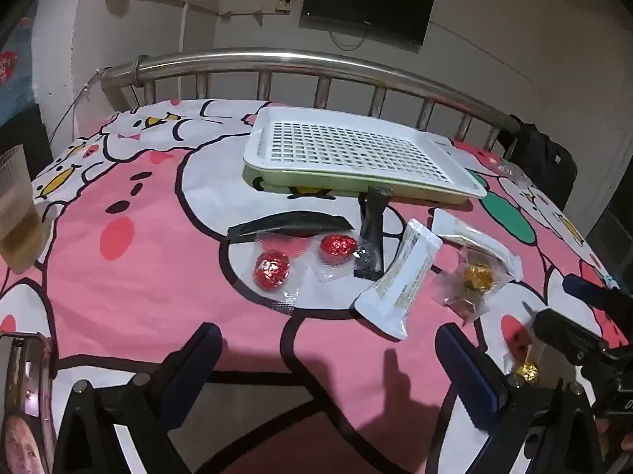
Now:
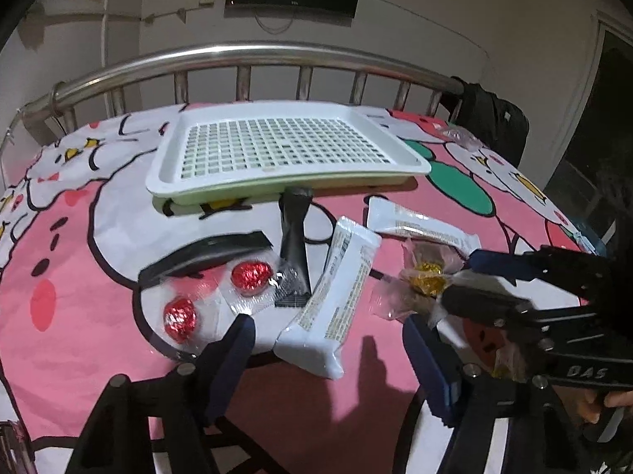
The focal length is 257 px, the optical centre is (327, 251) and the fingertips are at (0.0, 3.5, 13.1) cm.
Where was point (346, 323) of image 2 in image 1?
[412, 298]
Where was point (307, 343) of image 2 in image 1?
[379, 307]
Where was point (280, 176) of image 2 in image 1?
[365, 175]
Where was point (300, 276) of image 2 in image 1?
[377, 256]
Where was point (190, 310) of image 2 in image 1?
[284, 261]
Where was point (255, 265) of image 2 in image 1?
[344, 238]
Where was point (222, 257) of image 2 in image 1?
[310, 230]
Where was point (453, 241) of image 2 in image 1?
[500, 256]
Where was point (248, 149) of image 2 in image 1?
[330, 150]
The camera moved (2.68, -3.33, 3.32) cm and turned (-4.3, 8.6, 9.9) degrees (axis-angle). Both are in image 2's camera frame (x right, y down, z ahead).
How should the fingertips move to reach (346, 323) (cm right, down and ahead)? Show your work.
Match in image 1: (412, 298)
Lens distortion: small
Corrected for the turn = (412, 298) rotated by (4.3, -8.6, -9.9) degrees = (375, 266)
Shift in y = 266 - 323 = -57 px
Pixels from centre = 266 - 251 = 15 px
Depth = (focal length × move down - pixels from centre × move ahead) / shift = (257 × (-3.33) - 15 × 3.32) / (-57) = (-855.81 - 49.8) / (-57) = -905.61 / (-57) = 15.9 cm
Right of the camera = (x - centre x) × depth / focal length = (346 - 327) × 15.9 / 257 = 1.2 cm
Down from the camera = (y - centre y) × depth / focal length = (323 - 251) × 15.9 / 257 = 4.5 cm
Offset = (right, down, depth) - fingertips = (1.2, 4.5, 15.9) - (0.0, 3.5, 13.1) = (1.2, 1.0, 2.8) cm
If I closed now, would that point be between the fingertips? no
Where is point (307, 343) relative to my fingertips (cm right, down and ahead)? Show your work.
Match in image 1: (379, 307)
Lens distortion: small
Corrected for the turn = (379, 307) rotated by (4.3, -8.6, -9.9) degrees = (346, 280)
Shift in y = 280 - 343 = -63 px
Pixels from centre = 280 - 251 = 29 px
Depth = (focal length × move down - pixels from centre × move ahead) / shift = (257 × (-3.33) - 29 × 3.32) / (-63) = (-855.81 - 96.28) / (-63) = -952.09 / (-63) = 15.1 cm
Right of the camera ≈ -1.3 cm
Down from the camera ≈ 5.7 cm
Offset = (right, down, depth) - fingertips = (-1.3, 5.7, 15.1) - (0.0, 3.5, 13.1) = (-1.3, 2.2, 2.0) cm
If I closed now, would that point be between the fingertips? no
